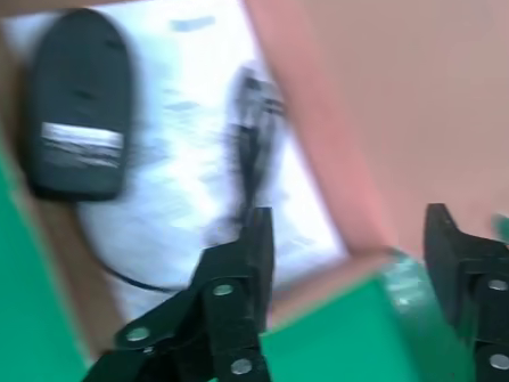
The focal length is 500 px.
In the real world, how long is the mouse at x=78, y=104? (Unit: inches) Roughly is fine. It's about 5 inches long.
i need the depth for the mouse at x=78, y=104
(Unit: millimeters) Looks like 284 millimeters.
